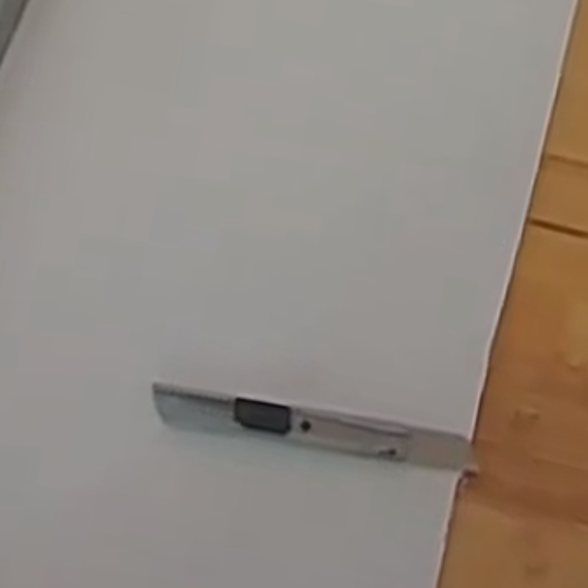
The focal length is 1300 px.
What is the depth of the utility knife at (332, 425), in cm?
68.3
